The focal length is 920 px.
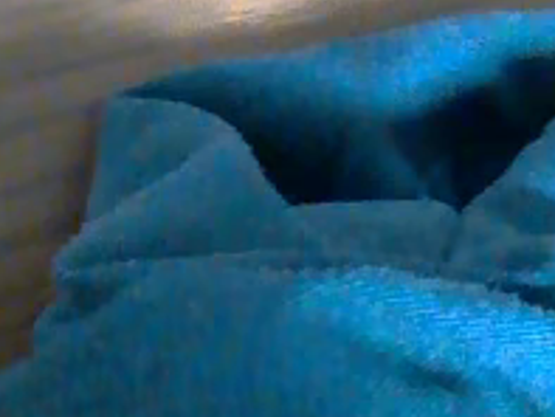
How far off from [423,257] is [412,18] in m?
0.037

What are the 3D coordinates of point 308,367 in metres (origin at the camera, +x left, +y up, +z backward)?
(-0.003, -0.014, -0.081)

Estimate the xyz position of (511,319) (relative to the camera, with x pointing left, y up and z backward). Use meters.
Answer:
(-0.025, -0.012, -0.094)

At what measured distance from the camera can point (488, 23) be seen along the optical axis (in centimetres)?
12.5

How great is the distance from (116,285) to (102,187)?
0.048 feet

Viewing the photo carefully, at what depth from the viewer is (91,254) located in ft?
0.307

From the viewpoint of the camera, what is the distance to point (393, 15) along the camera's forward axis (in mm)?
125

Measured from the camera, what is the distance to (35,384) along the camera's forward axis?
85mm

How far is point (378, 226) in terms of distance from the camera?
108 mm

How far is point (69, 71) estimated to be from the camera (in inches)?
4.08

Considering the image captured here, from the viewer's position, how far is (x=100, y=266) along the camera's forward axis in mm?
92

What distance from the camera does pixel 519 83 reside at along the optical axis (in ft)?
0.416

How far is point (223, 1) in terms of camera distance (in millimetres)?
114

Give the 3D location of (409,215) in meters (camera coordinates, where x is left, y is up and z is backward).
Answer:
(-0.016, -0.001, -0.111)
